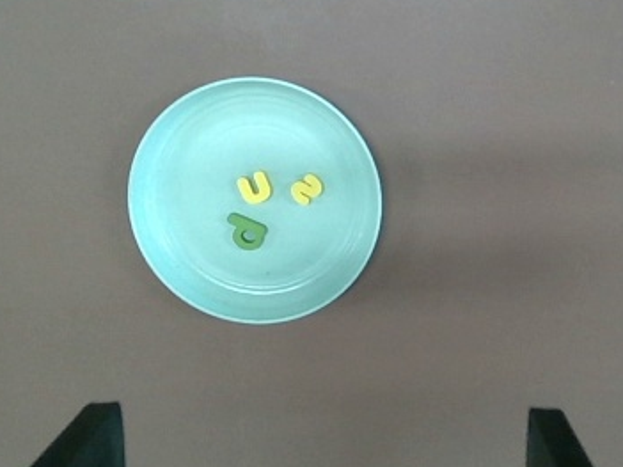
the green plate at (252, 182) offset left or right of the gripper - 9cm left
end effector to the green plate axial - 39cm
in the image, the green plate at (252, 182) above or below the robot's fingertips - above
